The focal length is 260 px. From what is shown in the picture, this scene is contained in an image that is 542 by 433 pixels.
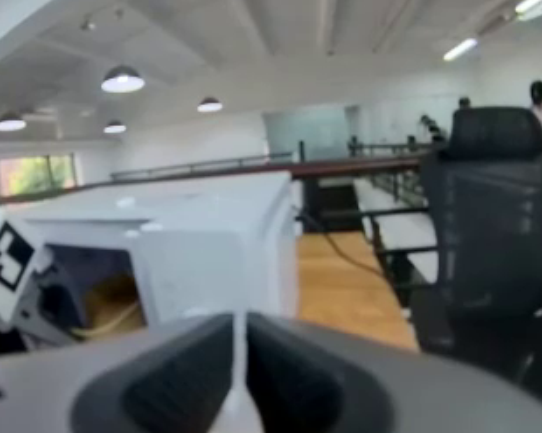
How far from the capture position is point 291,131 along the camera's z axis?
230.15 inches

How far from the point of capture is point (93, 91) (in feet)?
15.652

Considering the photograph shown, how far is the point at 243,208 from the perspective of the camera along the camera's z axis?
0.221 metres

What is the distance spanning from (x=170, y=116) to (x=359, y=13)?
464.4 centimetres

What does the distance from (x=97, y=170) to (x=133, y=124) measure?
1.489m

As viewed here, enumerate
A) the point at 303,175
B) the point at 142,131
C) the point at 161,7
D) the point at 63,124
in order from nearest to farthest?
the point at 303,175, the point at 161,7, the point at 63,124, the point at 142,131

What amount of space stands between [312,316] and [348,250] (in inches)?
12.42

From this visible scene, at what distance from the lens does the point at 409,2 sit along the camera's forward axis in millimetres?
3245

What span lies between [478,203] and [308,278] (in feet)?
2.091

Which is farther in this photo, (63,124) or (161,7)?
(63,124)

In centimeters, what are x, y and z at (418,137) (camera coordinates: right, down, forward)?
(318.2, -162.7, 519.4)

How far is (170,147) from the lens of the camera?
19.328ft

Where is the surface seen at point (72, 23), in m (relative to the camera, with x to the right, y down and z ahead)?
(-2.774, -2.734, 2.539)

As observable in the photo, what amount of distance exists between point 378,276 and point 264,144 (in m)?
5.467

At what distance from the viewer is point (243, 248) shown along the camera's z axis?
17.1 cm

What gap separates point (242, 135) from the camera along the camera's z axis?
5.761 m

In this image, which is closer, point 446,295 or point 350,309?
point 350,309

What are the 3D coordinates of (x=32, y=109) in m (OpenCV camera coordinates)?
(-5.045, -2.222, 3.998)

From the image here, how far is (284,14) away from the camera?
3.937 m

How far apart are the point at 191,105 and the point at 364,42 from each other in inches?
163.89

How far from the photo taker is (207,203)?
248 millimetres

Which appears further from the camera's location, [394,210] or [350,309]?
[394,210]

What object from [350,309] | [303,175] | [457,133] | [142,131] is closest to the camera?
[350,309]
